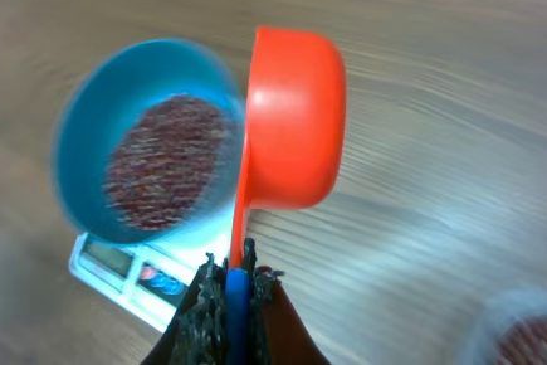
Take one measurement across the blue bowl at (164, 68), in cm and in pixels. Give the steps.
Physical size: about 16.5 cm
Opposite edges: (149, 42), (149, 239)
Apparent size = 239 - 42 = 197 px
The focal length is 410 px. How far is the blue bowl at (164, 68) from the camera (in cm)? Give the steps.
Distance from the camera = focal length * physical size / apparent size = 410 * 16.5 / 197 = 34.3 cm
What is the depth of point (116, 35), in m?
0.51
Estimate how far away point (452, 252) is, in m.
0.31
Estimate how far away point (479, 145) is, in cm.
32.3
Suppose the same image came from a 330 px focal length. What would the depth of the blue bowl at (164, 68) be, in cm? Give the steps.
Distance from the camera = focal length * physical size / apparent size = 330 * 16.5 / 197 = 27.6 cm
